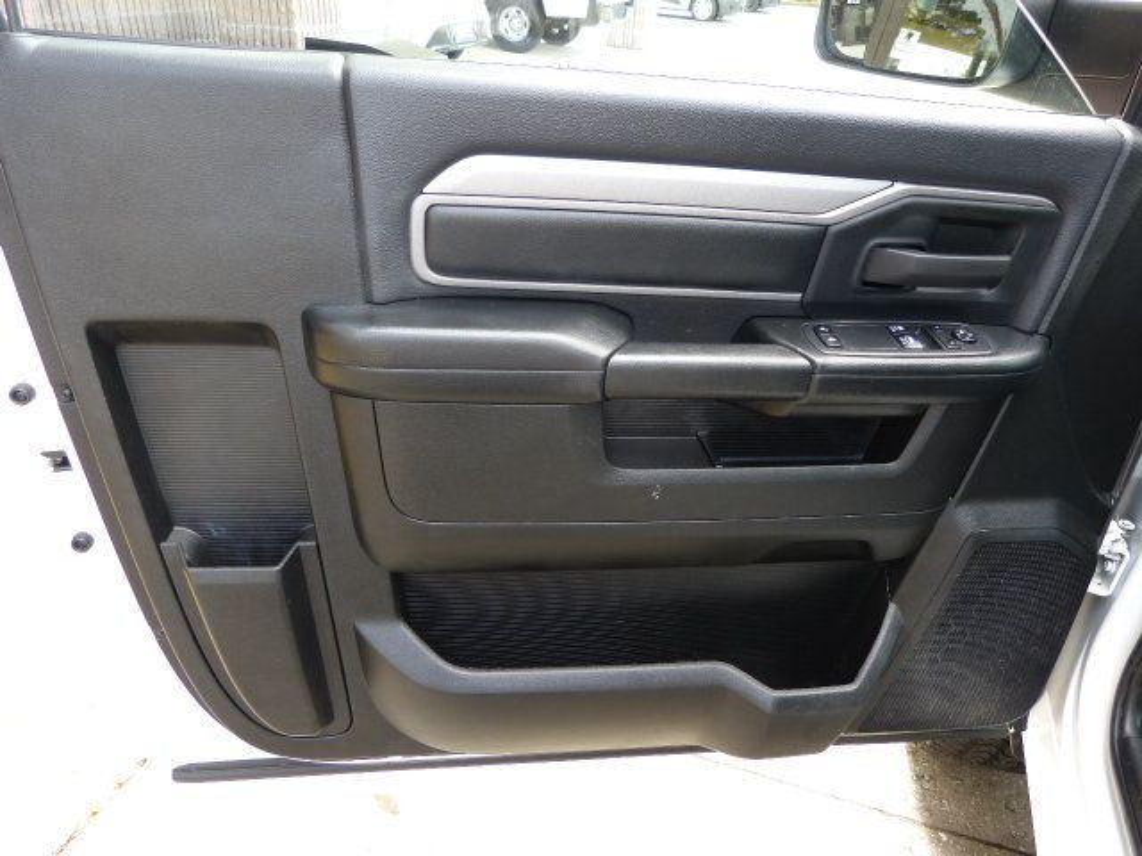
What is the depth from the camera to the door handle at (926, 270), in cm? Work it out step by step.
Edges: (862, 265), (1007, 272)
True size parallel to the image plane: about 12.4 cm
Size in pixels = sqrt((1007 - 862)^2 + (272 - 265)^2) = 145 px
Focal length: about 820 px
Distance = focal length * true size / size in pixels = 820 * 12.4 / 145 = 70.1 cm
